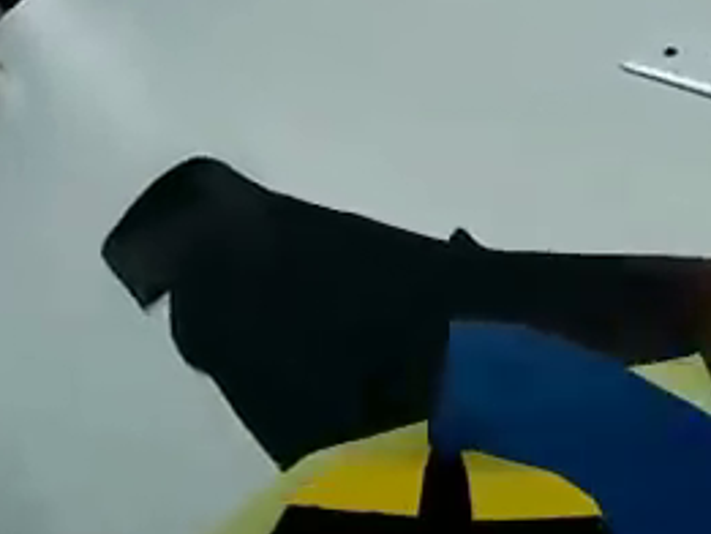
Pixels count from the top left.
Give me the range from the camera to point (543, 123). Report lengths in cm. approx. 31.8cm
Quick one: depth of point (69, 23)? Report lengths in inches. approx. 33.5in
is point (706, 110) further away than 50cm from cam no
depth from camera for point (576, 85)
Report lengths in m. approx. 0.327m
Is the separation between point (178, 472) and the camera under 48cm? yes
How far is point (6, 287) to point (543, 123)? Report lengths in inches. approx. 17.8in
